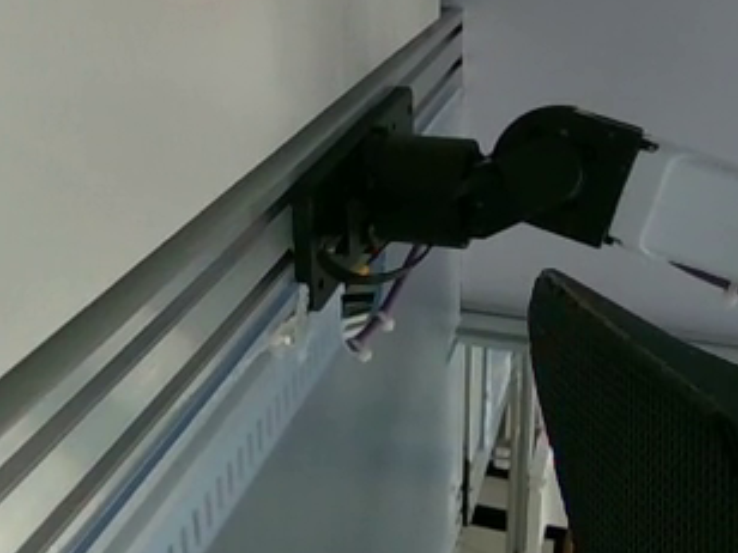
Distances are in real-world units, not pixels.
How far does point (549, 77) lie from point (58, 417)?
61.5 cm

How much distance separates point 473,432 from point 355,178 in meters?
0.65

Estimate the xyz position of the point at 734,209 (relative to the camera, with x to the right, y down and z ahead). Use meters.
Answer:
(0.173, -0.033, 0.470)

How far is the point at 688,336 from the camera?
0.88 metres

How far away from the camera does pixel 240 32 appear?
0.38 m

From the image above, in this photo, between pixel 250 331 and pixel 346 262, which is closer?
pixel 250 331

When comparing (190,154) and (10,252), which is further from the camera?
(190,154)

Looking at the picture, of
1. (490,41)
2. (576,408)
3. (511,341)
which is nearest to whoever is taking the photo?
(576,408)

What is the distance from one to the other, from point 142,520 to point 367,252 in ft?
0.76

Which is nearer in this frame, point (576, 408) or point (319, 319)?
point (576, 408)

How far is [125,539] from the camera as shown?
335 millimetres

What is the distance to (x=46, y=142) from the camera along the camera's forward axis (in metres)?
0.26

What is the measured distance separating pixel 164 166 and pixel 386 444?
418 mm

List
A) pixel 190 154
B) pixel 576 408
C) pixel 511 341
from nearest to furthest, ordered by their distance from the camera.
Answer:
pixel 576 408 < pixel 190 154 < pixel 511 341

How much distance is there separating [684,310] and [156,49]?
0.67 metres

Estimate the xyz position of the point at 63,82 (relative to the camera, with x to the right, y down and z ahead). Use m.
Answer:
(-0.089, -0.057, 0.263)

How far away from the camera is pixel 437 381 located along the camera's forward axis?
34.15 inches

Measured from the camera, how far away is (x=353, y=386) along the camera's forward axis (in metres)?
0.60

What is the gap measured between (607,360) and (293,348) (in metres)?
0.36

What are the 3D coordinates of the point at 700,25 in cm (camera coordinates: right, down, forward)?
(26.0, -19.9, 75.5)

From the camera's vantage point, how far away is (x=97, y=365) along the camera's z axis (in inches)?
11.92

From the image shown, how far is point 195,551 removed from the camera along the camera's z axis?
1.297 ft

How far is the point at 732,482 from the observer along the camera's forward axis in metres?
0.09
